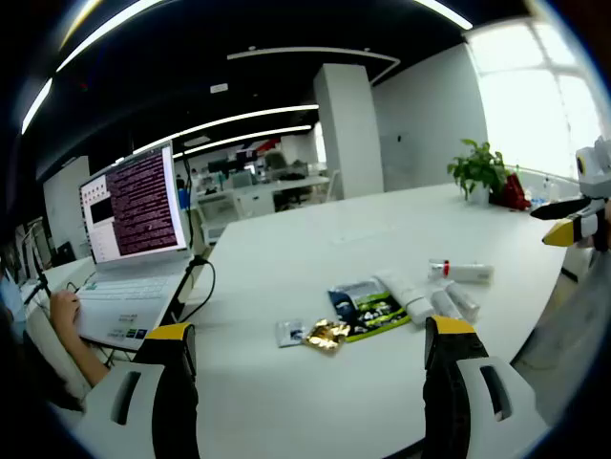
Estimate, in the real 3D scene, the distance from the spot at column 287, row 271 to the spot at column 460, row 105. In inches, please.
About 116.1 inches apart.
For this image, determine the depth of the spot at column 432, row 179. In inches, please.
Somewhere near 105.9 inches.
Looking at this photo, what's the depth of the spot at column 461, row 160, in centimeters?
Depth: 82.1 centimeters.
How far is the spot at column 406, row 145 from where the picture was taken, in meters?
About 3.066 meters.
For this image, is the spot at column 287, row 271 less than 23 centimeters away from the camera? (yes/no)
No
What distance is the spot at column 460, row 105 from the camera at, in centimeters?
About 174.0 centimeters.
